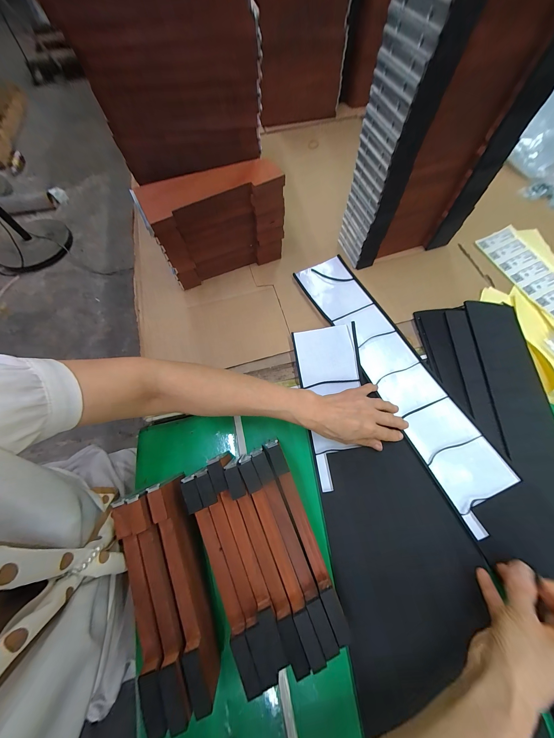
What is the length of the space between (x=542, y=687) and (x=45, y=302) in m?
1.970

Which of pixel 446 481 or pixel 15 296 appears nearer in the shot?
pixel 446 481

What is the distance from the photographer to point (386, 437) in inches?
12.75

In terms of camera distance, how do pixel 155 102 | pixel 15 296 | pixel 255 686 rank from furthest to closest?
pixel 15 296 > pixel 155 102 > pixel 255 686

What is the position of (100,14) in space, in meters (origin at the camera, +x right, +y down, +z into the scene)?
(-0.179, -0.358, 0.243)

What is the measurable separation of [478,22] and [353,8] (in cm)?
57.4

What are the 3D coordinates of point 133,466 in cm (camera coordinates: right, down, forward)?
(-28.0, 18.9, 46.7)

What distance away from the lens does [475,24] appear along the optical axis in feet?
0.706

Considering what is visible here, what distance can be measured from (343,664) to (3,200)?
9.241 feet

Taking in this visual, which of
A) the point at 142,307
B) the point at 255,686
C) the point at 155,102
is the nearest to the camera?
the point at 255,686

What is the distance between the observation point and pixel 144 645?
0.239m

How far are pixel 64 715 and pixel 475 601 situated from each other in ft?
1.247

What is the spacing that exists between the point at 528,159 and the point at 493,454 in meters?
0.684

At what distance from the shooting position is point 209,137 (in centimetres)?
33.1

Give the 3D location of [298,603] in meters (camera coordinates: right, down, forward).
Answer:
(0.022, 0.241, 0.248)

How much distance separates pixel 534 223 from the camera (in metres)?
0.508

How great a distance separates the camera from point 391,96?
278 millimetres

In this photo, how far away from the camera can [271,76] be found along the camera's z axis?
1.778 feet

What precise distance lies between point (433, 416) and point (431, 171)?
353 millimetres

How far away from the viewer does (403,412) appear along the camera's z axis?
1.184 ft

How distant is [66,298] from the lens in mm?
1312

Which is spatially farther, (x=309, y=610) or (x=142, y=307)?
(x=142, y=307)

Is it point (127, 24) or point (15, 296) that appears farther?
point (15, 296)
